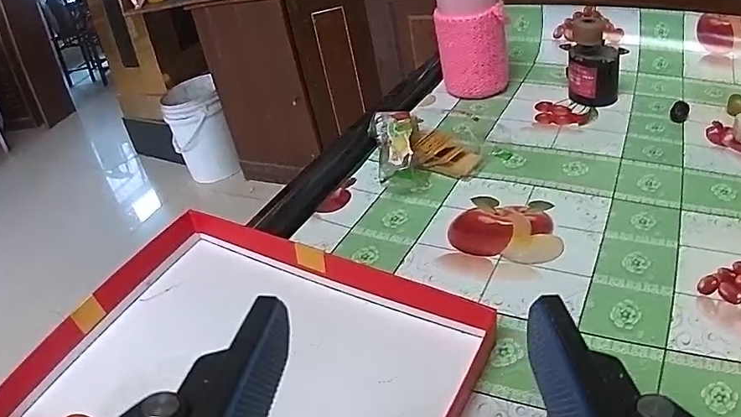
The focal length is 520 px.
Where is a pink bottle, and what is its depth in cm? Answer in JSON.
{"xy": [468, 13], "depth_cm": 52.3}
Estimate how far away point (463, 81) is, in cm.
57.0
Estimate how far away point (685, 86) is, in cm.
54.2
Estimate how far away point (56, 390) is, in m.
0.278
